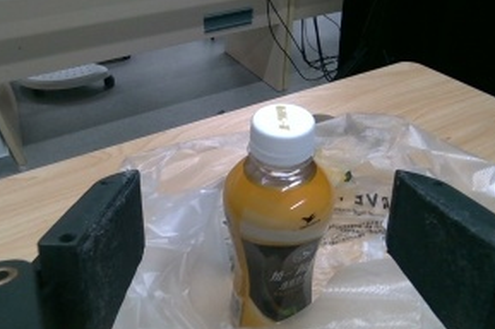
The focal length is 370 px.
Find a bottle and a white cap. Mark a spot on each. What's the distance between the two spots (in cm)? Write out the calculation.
Bottle: pixel (278, 185), depth ≈ 17.5 cm
White cap: pixel (283, 122), depth ≈ 16.8 cm
Gap across the image ≈ 2.9 cm
Depth gap = 17.5 − 16.8 = 0.7 cm
Straight-line distance = √(gap across the image² + depth gap²) = √(2.9² + 0.7²) = 3.0 cm
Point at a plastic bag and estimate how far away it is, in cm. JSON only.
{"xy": [369, 319], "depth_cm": 17.2}
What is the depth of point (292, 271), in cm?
20.4
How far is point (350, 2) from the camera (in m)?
1.39
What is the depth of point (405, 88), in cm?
53.4
